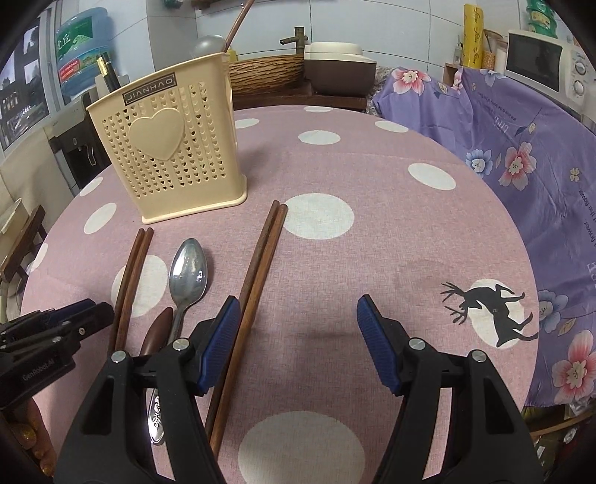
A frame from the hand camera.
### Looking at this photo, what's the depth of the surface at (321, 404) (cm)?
approx. 10.8 centimeters

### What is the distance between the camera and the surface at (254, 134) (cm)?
approx. 38.3 centimeters

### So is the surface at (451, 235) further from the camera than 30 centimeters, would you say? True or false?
false

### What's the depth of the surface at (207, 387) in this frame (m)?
approx. 0.063 meters

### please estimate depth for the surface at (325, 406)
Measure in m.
approx. 0.106 meters

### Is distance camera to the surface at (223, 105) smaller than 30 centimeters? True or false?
true

